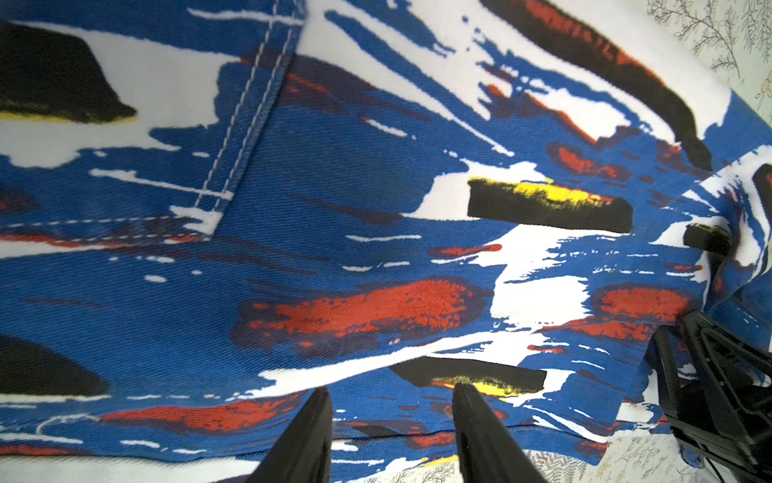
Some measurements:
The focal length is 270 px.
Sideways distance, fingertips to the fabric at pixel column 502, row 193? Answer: right: 2.2 in
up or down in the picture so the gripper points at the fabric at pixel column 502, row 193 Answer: up
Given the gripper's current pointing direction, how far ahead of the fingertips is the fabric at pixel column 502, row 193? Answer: 2.6 in
